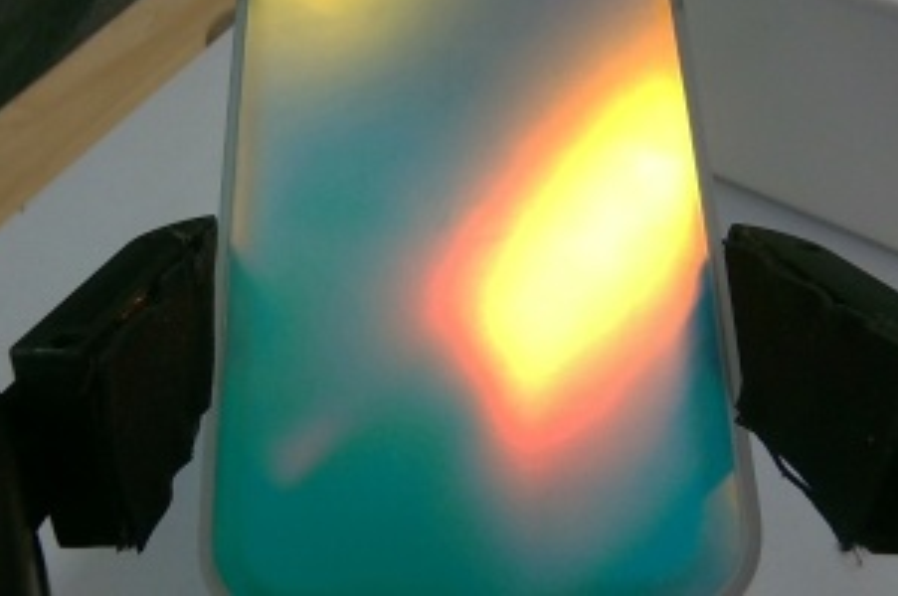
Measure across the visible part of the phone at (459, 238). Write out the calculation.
Actual size: about 6.8 cm
Edge pixels: (228, 238), (714, 238)
Apparent size = 714 - 228 = 486 px
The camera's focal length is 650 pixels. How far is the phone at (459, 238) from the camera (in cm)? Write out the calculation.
Depth = focal length * actual size / apparent size = 650 * 6.8 / 486 = 9.1 cm
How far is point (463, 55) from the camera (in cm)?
9.6
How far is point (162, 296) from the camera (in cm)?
7.7
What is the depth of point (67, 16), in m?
1.449
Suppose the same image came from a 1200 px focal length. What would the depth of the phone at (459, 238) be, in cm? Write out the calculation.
Depth = focal length * actual size / apparent size = 1200 * 6.8 / 486 = 16.8 cm
